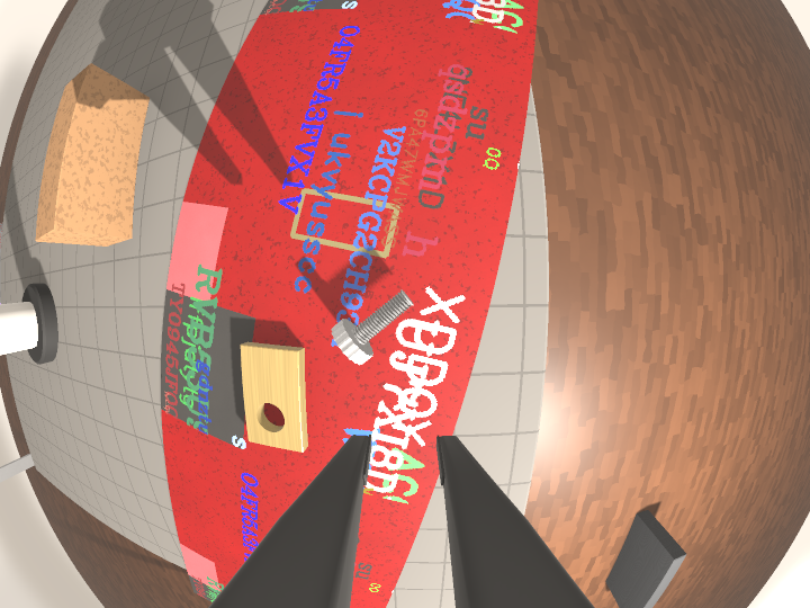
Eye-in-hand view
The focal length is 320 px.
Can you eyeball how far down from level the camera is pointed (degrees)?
approx. 84°
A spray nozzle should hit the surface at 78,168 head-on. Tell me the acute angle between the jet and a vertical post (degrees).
approx. 90°
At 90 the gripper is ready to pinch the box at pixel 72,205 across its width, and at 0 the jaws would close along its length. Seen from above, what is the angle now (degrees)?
approx. 86°
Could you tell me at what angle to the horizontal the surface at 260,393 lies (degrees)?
approx. 0°
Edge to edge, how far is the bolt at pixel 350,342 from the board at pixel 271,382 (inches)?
approx. 1.0 inches
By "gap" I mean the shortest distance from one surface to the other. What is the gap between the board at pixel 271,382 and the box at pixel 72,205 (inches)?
approx. 5.3 inches
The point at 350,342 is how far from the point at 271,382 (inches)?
approx. 2.3 inches
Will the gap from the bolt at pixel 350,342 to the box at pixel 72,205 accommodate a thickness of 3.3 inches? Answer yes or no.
yes
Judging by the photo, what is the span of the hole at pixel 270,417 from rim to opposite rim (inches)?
approx. 0.7 inches
